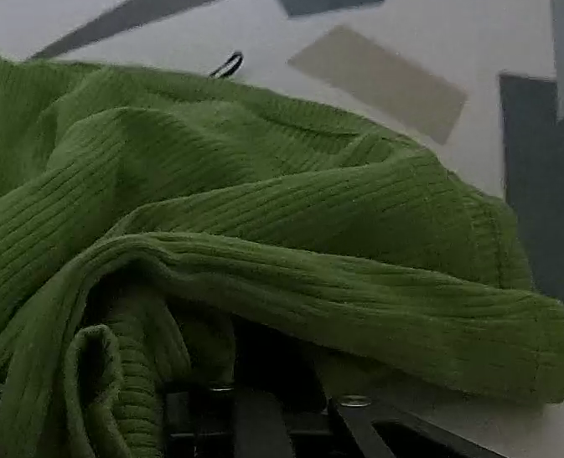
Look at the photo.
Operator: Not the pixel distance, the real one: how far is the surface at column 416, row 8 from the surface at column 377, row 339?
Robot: It comes to 26.8cm.
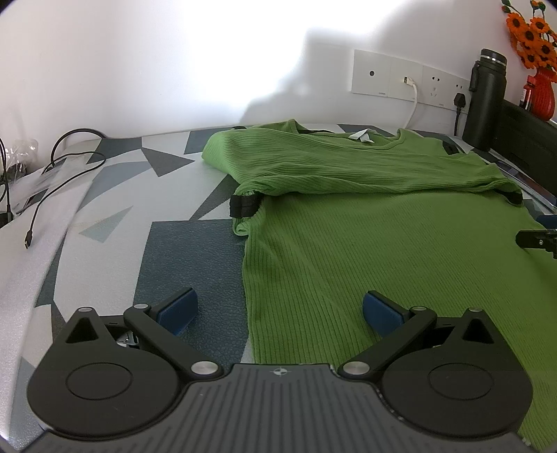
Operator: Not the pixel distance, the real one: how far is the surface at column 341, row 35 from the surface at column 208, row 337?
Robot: It comes to 49.4cm.
